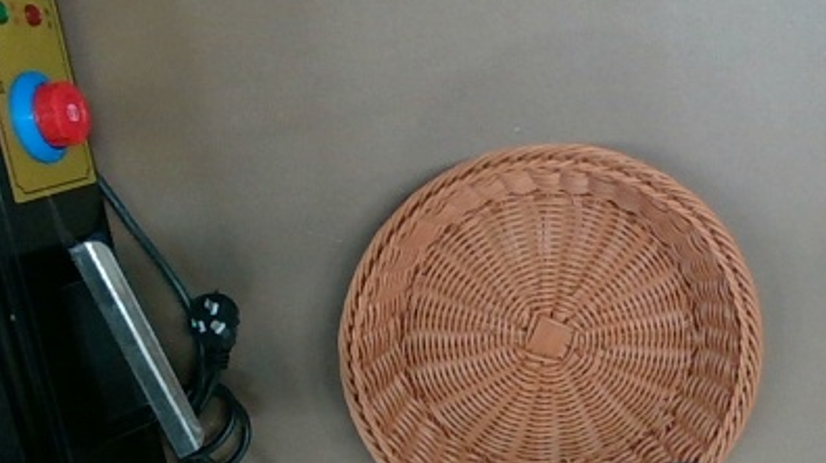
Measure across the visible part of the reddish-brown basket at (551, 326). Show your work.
Physical size ≈ 28.9 cm
Edges: (341, 345), (760, 345)
Size in pixels = 760 − 341 = 419 px
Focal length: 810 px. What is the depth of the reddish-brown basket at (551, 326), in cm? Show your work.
Depth = focal length × physical size / size in pixels = 810 × 28.9 / 419 = 55.9 cm
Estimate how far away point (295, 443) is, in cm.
62.3
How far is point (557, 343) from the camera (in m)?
0.602
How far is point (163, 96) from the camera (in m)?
0.573
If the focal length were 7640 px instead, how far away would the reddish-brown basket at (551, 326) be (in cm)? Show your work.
Depth = focal length × physical size / size in pixels = 7640 × 28.9 / 419 = 527.0 cm
